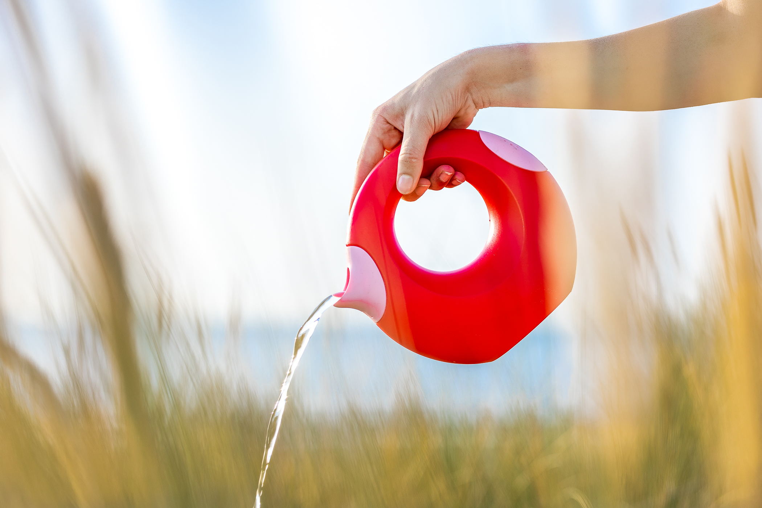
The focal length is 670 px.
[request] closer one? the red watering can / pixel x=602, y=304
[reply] Pixel x=602, y=304.
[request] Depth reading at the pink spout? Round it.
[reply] 65 cm.
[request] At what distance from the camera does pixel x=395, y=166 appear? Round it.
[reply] 68 cm.
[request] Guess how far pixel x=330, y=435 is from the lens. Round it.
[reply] 63 cm.
